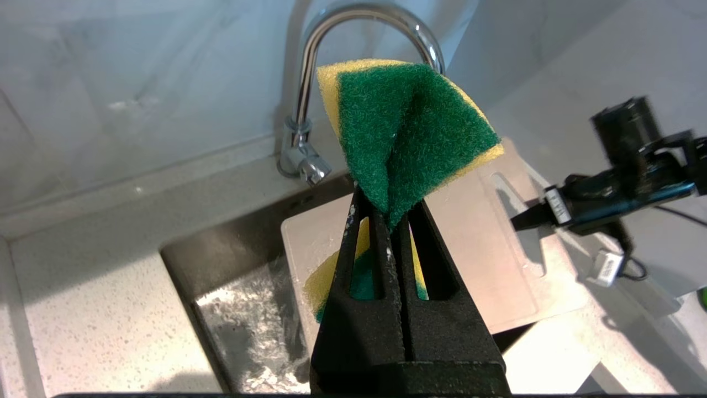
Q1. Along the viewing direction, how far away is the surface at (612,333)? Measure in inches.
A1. Close to 20.8in.

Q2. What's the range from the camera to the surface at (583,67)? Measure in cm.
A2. About 54.7cm.

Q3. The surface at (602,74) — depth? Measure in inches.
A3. I'd say 20.8in.

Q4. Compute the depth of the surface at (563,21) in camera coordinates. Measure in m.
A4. Roughly 0.550m.

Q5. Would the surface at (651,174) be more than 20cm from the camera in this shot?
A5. Yes.

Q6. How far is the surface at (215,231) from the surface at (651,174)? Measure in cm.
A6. Straight line: 53.4cm.

